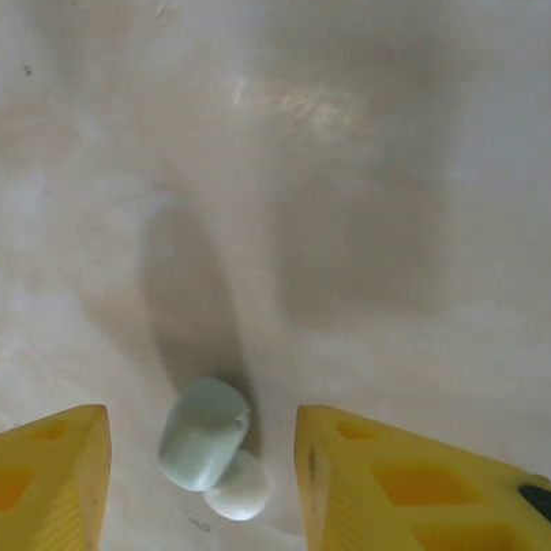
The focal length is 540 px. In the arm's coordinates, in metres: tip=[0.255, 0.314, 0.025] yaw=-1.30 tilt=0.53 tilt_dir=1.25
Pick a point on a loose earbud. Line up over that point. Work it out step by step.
Loose earbud: pixel (202, 433)
Spot straight below the gripper: (228, 402)
Gap right in the picture: about -0.004 m
Gap up in the picture: about -0.005 m
Picture right, in the arm's axes = (cos(yaw), sin(yaw)) = (cos(-1.30), sin(-1.30)) = (0.267, -0.964)
Picture up, in the arm's axes = (-sin(yaw), cos(yaw)) = (0.964, 0.267)
Move = gap right * picture right + gap up * picture up = -0.004 * (0.267, -0.964) + (-0.005) * (0.964, 0.267) = (-0.006, 0.003) m
Goal = tip + move = (0.255, 0.314) + (-0.006, 0.003) = (0.249, 0.317) m
Length of the move = sqrt((-0.006)^2 + 0.003^2) = 0.007 m
Lined up to begin with (within 0.02 m)? 0.007 < 0.02, so yes
